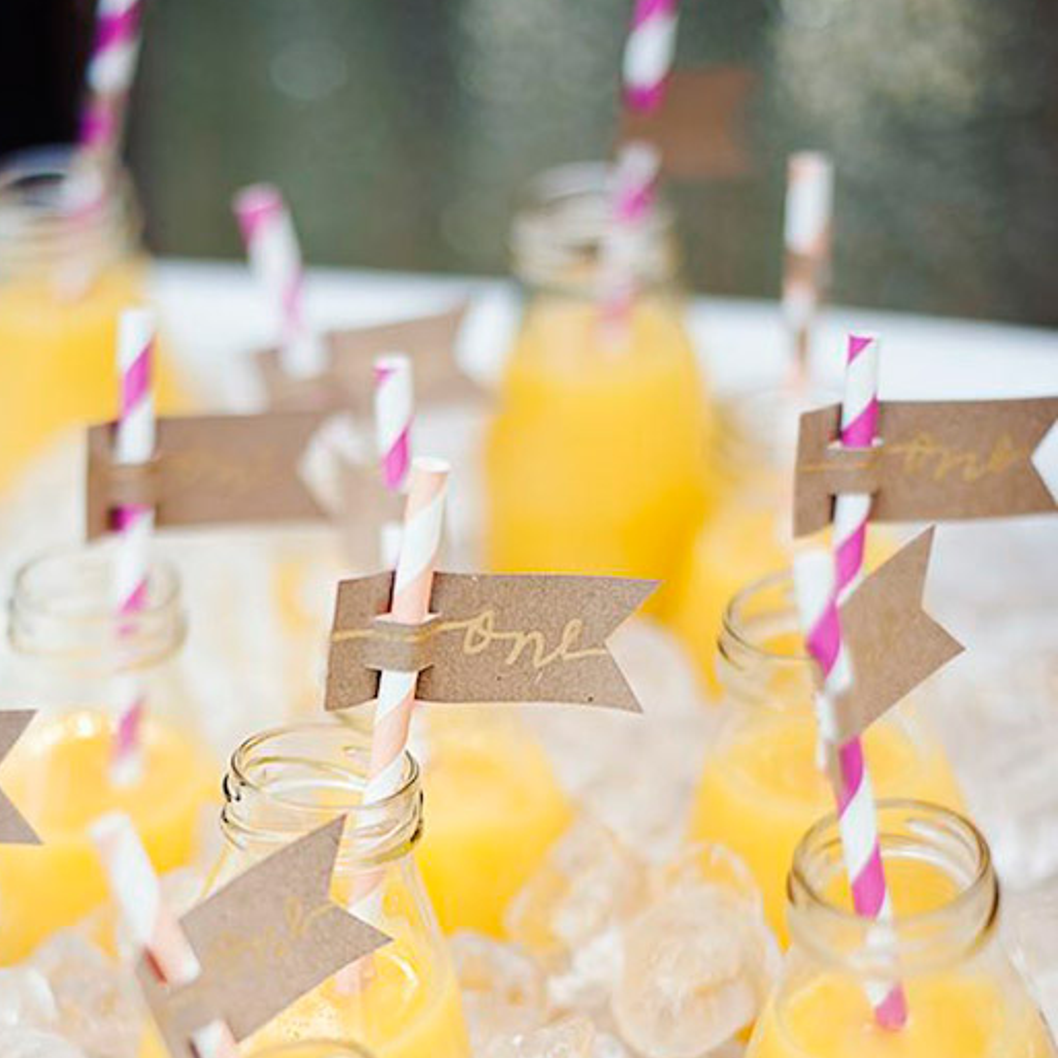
real length of the paper flag tag at (x=489, y=640) (cm) = 6.6
depth reading for the paper flag tag at (x=489, y=640) (cm) = 66.5
depth reading for the small glass bottle at (x=355, y=995) (cm) = 67.9
